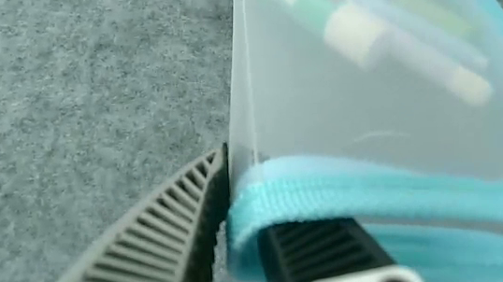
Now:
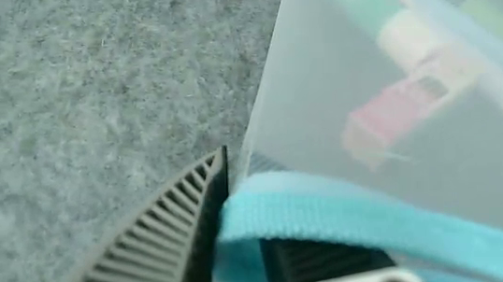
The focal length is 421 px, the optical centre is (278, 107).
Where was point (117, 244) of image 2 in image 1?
on the gripper
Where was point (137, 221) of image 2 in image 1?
on the gripper
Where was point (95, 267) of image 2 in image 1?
on the gripper
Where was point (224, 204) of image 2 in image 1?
on the gripper
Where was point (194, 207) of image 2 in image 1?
on the gripper
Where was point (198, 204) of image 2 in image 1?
on the gripper
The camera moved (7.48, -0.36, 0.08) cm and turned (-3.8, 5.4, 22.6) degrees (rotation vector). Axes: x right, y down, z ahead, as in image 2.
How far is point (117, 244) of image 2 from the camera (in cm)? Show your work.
Same point in image 1: it moves with the camera, so can't triangulate
Estimated depth ≈ 7.9 cm
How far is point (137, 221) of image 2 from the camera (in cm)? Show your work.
Same point in image 1: it moves with the camera, so can't triangulate
Estimated depth ≈ 8.5 cm
